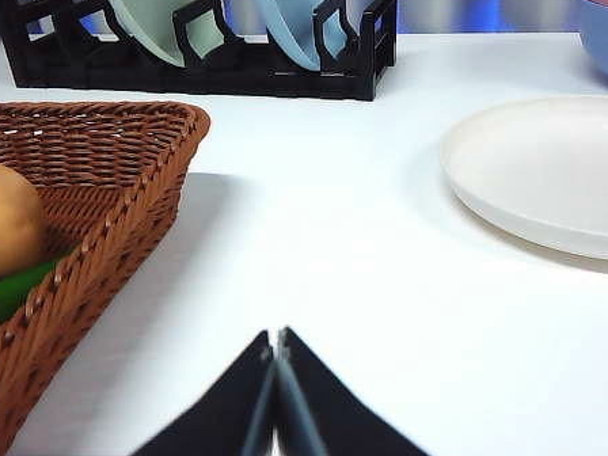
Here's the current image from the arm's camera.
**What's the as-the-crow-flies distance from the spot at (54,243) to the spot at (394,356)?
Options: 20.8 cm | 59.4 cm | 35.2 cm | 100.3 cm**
20.8 cm

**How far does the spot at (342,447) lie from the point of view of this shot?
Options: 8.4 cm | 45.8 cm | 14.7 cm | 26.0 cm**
8.4 cm

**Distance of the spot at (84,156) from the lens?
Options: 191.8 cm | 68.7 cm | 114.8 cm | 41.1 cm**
41.1 cm

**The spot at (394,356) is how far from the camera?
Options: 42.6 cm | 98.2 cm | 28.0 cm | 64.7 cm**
28.0 cm

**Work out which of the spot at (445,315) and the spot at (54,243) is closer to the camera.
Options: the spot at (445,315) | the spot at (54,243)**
the spot at (445,315)

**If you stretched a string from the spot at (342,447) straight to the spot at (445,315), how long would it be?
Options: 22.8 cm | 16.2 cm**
22.8 cm

